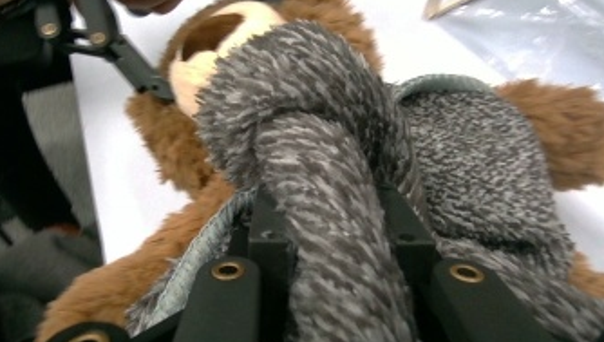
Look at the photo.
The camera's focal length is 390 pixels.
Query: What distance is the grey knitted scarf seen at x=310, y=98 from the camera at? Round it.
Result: 9 cm
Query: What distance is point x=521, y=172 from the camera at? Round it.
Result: 12 cm
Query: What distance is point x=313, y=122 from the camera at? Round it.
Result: 9 cm
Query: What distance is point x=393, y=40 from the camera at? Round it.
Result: 33 cm
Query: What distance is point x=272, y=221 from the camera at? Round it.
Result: 8 cm
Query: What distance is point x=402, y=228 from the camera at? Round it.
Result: 8 cm
